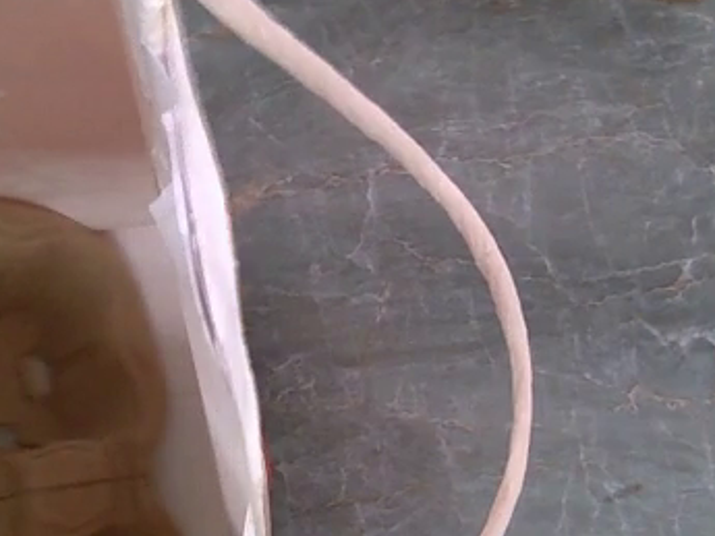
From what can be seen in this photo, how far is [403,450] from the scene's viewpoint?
1.105ft

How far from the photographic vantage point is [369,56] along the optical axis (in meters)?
0.406

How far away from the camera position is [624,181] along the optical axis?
362 millimetres

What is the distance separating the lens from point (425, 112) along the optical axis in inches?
15.35

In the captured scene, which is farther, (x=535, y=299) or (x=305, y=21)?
(x=305, y=21)

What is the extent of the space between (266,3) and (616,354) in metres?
0.249

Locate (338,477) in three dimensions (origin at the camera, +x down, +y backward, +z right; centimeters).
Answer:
(8.8, -33.7, -0.8)

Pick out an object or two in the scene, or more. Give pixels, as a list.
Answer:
- cord handle [496,272]

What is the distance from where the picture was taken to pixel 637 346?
337 millimetres

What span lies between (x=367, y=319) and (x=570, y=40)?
16.2cm

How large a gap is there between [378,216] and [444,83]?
73mm

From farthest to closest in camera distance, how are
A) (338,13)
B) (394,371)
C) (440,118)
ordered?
(338,13)
(440,118)
(394,371)

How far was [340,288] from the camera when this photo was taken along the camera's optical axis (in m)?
0.366

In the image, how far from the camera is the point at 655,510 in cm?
31.4

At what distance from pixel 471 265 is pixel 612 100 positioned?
9.9cm

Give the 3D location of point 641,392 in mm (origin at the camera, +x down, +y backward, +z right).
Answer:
(50, -331, 111)

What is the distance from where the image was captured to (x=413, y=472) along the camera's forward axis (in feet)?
1.092

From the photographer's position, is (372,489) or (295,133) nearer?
(372,489)
